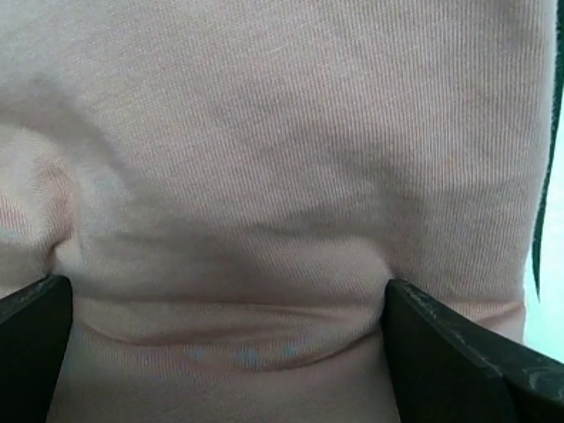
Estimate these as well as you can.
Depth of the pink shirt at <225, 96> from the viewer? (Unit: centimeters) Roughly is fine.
Approximately 13 centimetres.

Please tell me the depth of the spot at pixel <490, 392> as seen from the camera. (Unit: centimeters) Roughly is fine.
The spot at pixel <490, 392> sits about 8 centimetres away.

